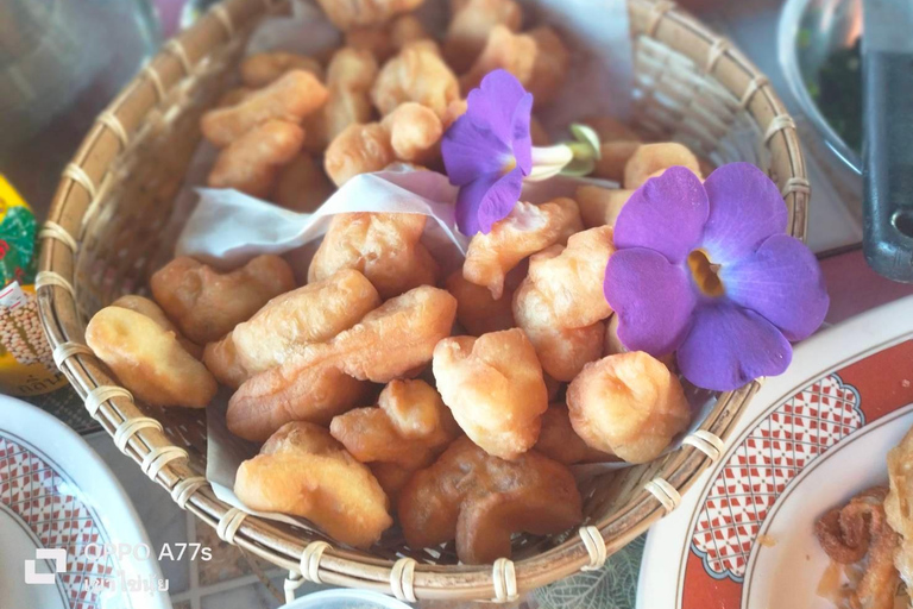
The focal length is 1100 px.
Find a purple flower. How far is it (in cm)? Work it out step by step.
Location: (712, 275)
Endpoints: (643, 184), (784, 368)
Size in pixels = √((784 − 643)² + (368 − 184)²) = 232 px
Real size ≈ 7.1 cm
Distance = focal length × real size ÷ size in pixels = 1100 × 7.1 ÷ 232 = 33.7 cm
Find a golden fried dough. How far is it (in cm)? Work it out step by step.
Location: (344, 362)
Endpoints: (230, 428), (455, 302)
Size in pixels = √((455 − 230)² + (428 − 302)²) = 258 px
Real size ≈ 8.1 cm
Distance = focal length × real size ÷ size in pixels = 1100 × 8.1 ÷ 258 = 34.5 cm
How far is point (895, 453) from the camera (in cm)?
35.0
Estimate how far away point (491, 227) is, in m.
0.35
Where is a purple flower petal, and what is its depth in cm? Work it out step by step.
Location: (731, 347)
Endpoints: (678, 350), (789, 346)
Size in pixels = √((789 − 678)² + (350 − 346)²) = 111 px
Real size ≈ 3.4 cm
Distance = focal length × real size ÷ size in pixels = 1100 × 3.4 ÷ 111 = 33.7 cm
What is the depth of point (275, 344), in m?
0.35
